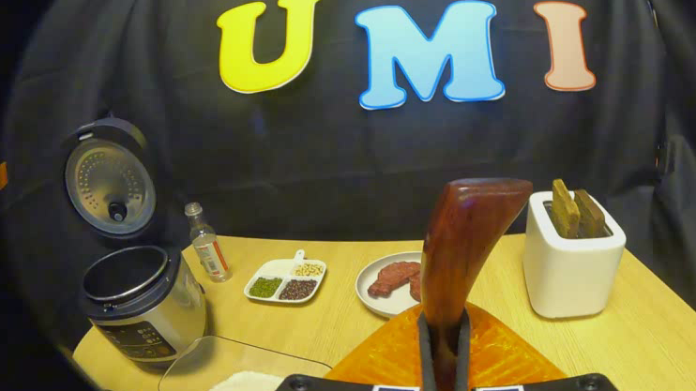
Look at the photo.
Give me the range from the camera to the spot at pixel (604,290).
[A] 11.3 inches [B] 7.3 inches

[A]

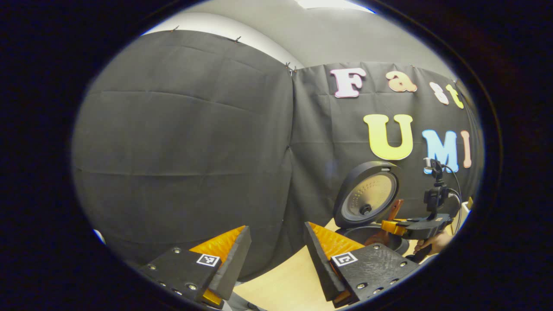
Give me the range from the camera to the spot at pixel (182,119).
[A] 19.1 inches [B] 12.0 inches

[A]

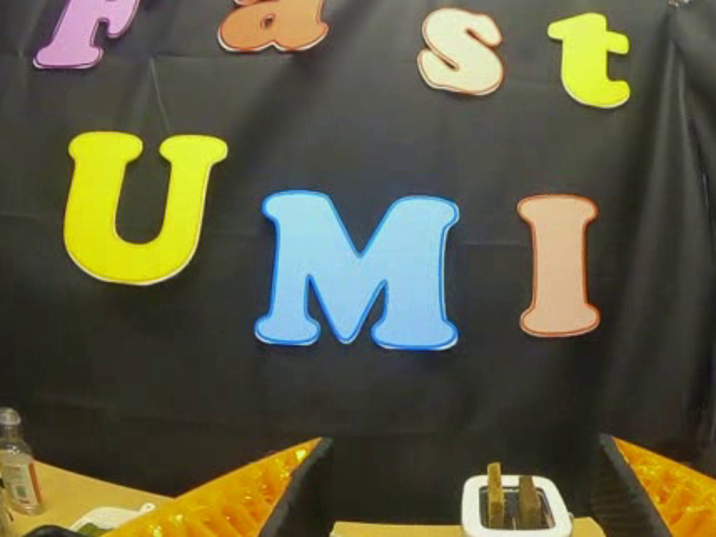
Give me the range from the camera to the spot at pixel (192,274).
[A] 69.2 inches [B] 38.0 inches

[B]

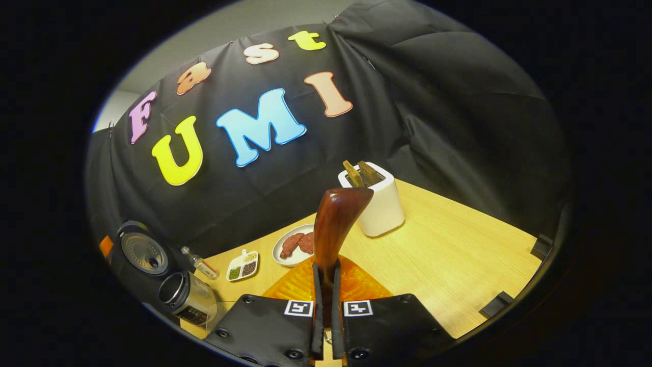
Give me the range from the camera to the spot at pixel (463,192).
[A] 48.8 inches [B] 10.9 inches [C] 23.1 inches [D] 103.0 inches

[C]

